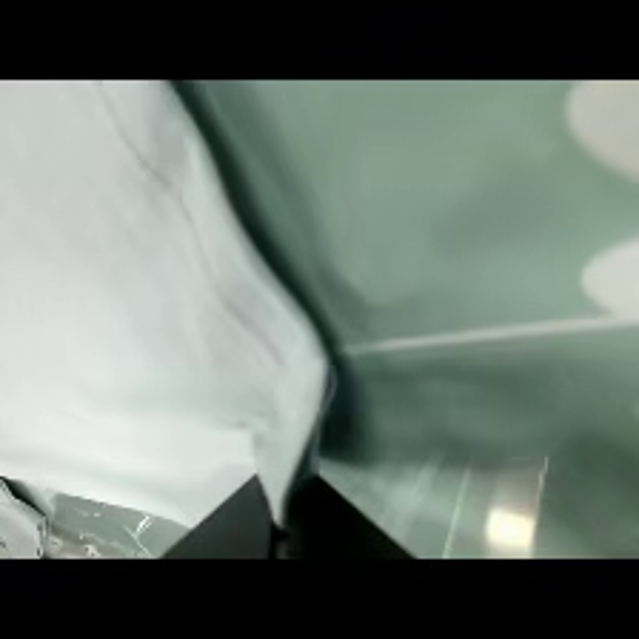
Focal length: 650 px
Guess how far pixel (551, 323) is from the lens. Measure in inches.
Roughly 4.5 inches.
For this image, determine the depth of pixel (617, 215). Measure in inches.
Its depth is about 3.7 inches.
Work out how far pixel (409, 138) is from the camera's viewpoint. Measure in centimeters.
It's 10.7 centimeters away.
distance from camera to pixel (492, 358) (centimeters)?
Its depth is about 12.7 centimeters.
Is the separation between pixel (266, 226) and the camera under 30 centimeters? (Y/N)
Y
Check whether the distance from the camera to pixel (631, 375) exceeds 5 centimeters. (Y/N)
Y
